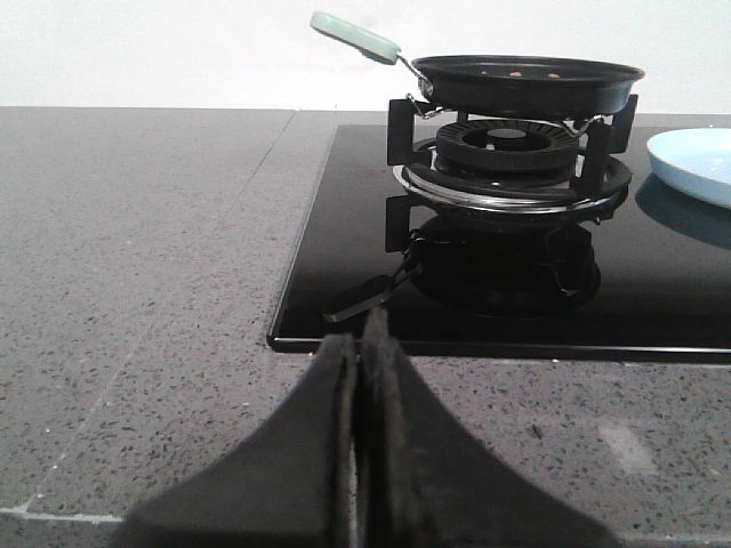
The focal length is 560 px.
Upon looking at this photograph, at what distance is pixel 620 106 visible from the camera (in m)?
0.374

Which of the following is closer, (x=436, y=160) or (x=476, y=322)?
(x=476, y=322)

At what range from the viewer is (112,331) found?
26.5 centimetres

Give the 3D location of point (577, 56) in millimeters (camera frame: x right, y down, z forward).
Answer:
(254, -232, 681)

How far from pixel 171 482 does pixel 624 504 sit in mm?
146

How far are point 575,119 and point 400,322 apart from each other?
188 millimetres

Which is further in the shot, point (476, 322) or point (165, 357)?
point (476, 322)

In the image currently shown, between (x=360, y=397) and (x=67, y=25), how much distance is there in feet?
2.372

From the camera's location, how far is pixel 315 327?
0.262 m

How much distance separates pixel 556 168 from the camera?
35.1 centimetres

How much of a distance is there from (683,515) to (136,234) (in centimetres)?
32.5

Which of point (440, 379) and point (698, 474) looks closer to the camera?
point (698, 474)

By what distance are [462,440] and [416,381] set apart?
2.1cm

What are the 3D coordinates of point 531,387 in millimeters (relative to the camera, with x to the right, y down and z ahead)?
(67, 57, 229)

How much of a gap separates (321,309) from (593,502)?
144 millimetres

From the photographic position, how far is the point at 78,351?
0.823 ft

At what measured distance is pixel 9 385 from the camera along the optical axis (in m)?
0.230

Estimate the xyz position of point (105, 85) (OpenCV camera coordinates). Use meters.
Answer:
(-0.324, -0.204, 0.702)

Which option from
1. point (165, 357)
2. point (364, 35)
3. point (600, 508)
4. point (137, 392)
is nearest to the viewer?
point (600, 508)

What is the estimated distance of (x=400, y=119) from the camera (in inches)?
16.33

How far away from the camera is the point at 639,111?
0.709 meters

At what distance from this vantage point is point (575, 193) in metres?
0.353

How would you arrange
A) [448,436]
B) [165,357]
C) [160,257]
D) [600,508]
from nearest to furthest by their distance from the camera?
[448,436] → [600,508] → [165,357] → [160,257]
